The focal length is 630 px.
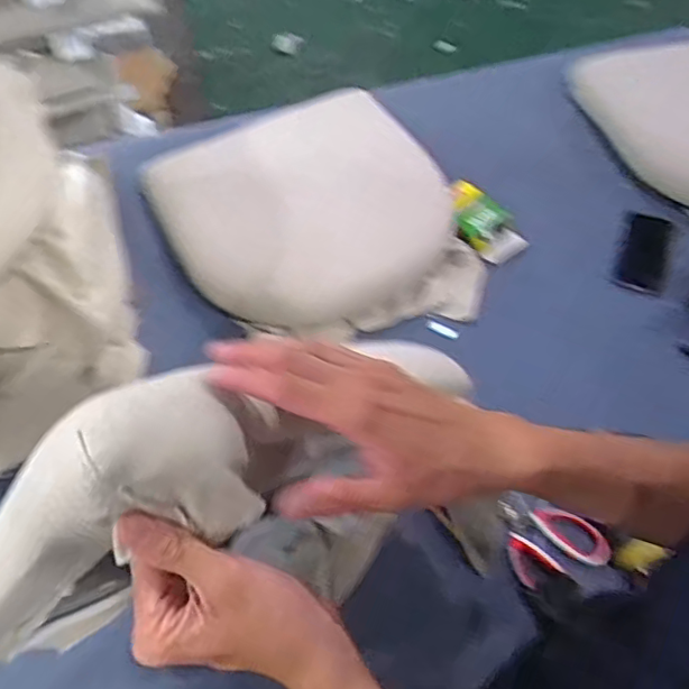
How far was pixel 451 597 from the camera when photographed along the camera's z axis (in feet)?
2.46

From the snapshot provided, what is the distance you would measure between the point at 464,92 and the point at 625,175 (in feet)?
1.11

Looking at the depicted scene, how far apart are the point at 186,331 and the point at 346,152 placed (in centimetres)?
39.0

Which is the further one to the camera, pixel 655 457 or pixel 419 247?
pixel 419 247

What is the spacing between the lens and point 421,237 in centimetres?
101.0

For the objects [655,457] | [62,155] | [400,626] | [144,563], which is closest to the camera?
[144,563]

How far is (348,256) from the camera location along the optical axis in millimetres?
971

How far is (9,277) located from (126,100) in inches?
51.21

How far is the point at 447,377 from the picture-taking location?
0.56m

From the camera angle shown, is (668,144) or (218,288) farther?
(668,144)

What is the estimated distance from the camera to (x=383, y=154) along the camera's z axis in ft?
3.47

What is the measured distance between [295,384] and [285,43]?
254.6 centimetres

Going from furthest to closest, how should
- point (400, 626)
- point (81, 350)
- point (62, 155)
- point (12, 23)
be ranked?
1. point (12, 23)
2. point (62, 155)
3. point (81, 350)
4. point (400, 626)

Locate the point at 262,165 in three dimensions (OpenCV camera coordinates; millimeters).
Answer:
(-132, -286, 1012)

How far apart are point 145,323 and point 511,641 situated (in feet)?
2.17

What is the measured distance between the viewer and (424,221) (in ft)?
3.35

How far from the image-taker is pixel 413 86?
1.24 meters

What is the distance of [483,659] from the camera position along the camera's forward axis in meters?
0.72

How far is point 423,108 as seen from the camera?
3.994ft

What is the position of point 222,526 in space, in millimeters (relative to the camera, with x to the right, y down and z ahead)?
(-65, 98, 339)

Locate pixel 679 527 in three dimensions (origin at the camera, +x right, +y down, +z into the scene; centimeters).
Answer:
(23.3, 12.7, 44.1)

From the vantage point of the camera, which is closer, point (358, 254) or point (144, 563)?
point (144, 563)

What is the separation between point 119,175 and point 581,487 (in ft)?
3.23
